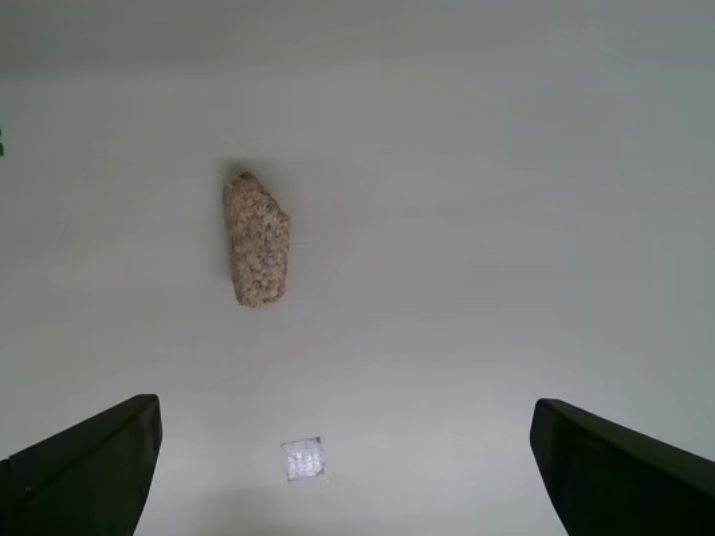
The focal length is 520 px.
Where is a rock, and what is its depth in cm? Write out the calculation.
Location: (256, 221)
Edges: (253, 175), (265, 303)
Span in the image = sqrt((265 - 253)^2 + (303 - 175)^2) = 129 px
Physical span: about 6.8 cm
Distance = focal length * physical span / span in the image = 520 * 6.8 / 129 = 27.4 cm
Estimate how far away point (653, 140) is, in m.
0.307
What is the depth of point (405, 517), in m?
0.339
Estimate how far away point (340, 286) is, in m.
0.298
